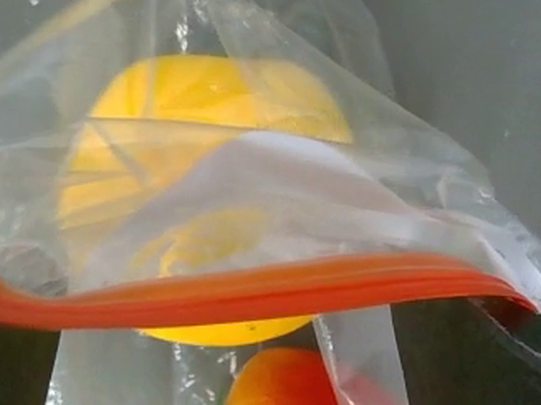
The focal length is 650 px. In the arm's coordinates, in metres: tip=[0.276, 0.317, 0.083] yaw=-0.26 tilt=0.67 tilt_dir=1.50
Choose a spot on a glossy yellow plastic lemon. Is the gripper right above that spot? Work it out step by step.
Glossy yellow plastic lemon: pixel (202, 119)
Going straight down, the gripper lands at: (260, 181)
Error right in the image ~ -0.012 m
Error up in the image ~ 0.027 m
Image right, in the arm's axes = (cos(yaw), sin(yaw)) = (cos(-0.26), sin(-0.26)) = (0.966, -0.257)
Image up, in the arm's axes = (-sin(yaw), cos(yaw)) = (0.257, 0.966)
Move = error right * image right + error up * image up = -0.012 * (0.966, -0.257) + 0.027 * (0.257, 0.966) = (-0.005, 0.029) m
Goal = tip + move = (0.276, 0.317) + (-0.005, 0.029) = (0.271, 0.346) m
Distance to move = sqrt((-0.005)**2 + 0.029**2) = 0.029 m
Lined up (within 0.02 m)? 0.029 >= 0.02, so no
